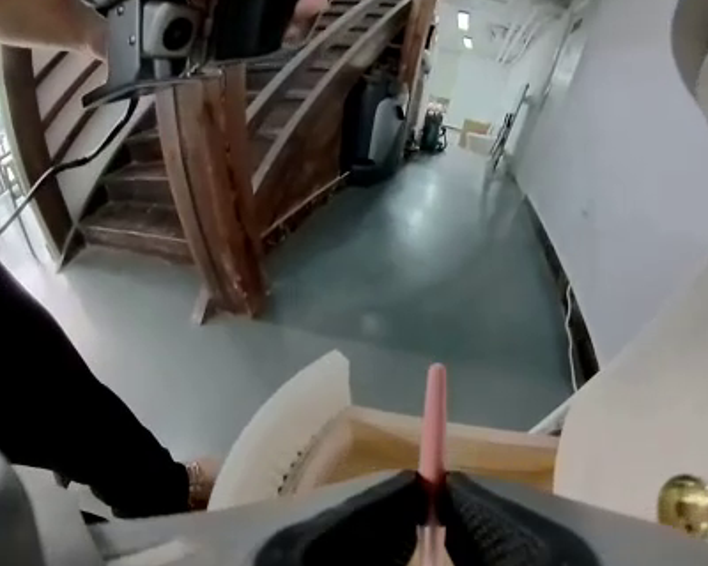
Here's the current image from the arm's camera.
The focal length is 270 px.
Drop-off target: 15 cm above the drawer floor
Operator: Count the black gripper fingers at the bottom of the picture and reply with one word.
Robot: Two
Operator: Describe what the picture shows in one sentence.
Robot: A gripper holds a slim pinkish object above an open drawer, with a wooden staircase and a long hallway with a shiny grey-green floor beyond.
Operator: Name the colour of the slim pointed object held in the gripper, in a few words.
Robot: Pinkish red
Operator: Is the point at (216, 285) further away from the camera than the floor at (395, 260)?
Robot: no
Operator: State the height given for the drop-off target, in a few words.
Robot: 15 cm
Operator: What's the 3D distance the floor at (395, 260) to the point at (510, 252)? Give it in cm.
Robot: Roughly 72 cm in a straight line.
